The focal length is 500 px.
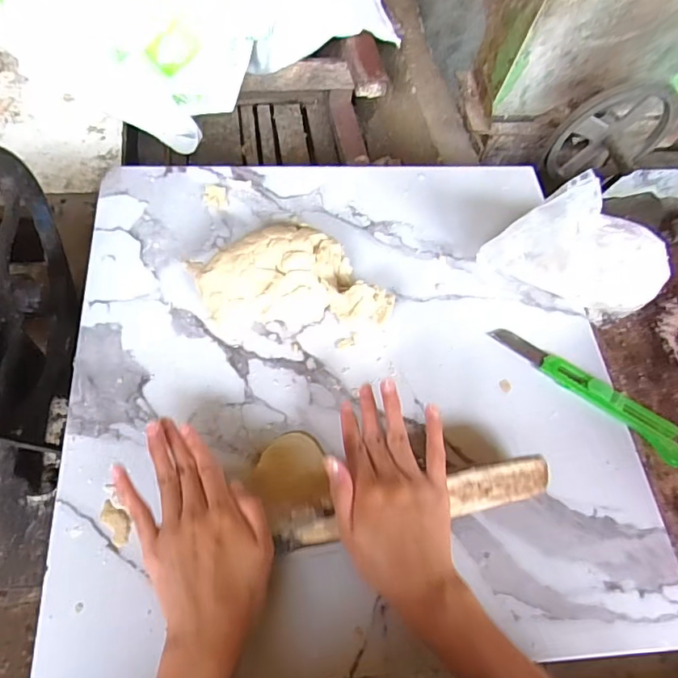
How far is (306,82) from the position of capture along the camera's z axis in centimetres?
104.9

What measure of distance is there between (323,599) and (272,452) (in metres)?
0.12

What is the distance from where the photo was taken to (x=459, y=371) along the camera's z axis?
478 millimetres

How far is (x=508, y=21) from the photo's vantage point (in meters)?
0.84

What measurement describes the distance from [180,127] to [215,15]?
0.18 metres

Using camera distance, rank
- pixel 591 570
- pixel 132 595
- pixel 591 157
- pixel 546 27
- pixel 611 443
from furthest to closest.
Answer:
pixel 591 157, pixel 546 27, pixel 611 443, pixel 591 570, pixel 132 595

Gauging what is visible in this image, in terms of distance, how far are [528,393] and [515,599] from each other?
0.17 m

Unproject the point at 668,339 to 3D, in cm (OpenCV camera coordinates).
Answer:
(33.7, 0.1, 54.5)

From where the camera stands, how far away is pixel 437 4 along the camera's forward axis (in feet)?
4.81

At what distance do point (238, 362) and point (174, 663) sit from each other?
0.784 feet

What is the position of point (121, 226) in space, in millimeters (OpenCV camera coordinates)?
(-226, -115, 506)

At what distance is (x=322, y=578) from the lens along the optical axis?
382 mm

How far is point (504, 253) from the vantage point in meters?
0.51

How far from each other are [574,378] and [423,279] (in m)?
0.17

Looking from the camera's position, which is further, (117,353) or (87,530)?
(117,353)

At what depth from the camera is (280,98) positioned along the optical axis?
118.8 cm

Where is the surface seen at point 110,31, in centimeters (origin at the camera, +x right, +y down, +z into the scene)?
(-37.6, -50.2, 80.9)

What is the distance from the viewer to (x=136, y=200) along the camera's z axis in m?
0.52

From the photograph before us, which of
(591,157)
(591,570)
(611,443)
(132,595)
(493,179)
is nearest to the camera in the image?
(132,595)

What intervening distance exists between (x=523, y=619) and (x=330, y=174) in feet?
1.52

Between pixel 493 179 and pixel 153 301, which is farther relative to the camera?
pixel 493 179

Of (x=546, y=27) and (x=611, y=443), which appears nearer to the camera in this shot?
(x=611, y=443)

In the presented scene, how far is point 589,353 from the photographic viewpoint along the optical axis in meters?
0.51
